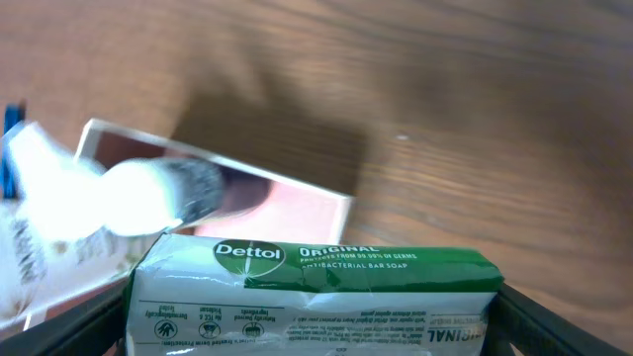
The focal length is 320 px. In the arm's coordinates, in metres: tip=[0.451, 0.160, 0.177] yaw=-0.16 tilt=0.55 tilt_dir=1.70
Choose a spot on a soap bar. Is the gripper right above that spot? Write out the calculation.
Soap bar: pixel (229, 297)
Where the gripper would land: (312, 294)
Offset right in the picture ≈ -0.013 m
Offset up in the picture ≈ 0.006 m
Picture right, in the arm's axes = (cos(yaw), sin(yaw)) = (cos(-0.16), sin(-0.16)) = (0.987, -0.159)
Picture up, in the arm's axes = (-sin(yaw), cos(yaw)) = (0.159, 0.987)
Move = offset right · picture right + offset up · picture up = -0.013 · (0.987, -0.159) + 0.006 · (0.159, 0.987) = (-0.012, 0.008) m
Goal = tip + move = (0.451, 0.160) + (-0.012, 0.008) = (0.439, 0.168) m
Length of the move = √((-0.012)² + 0.008²) = 0.014 m
Lined up (within 0.02 m)? 0.014 < 0.02, so yes
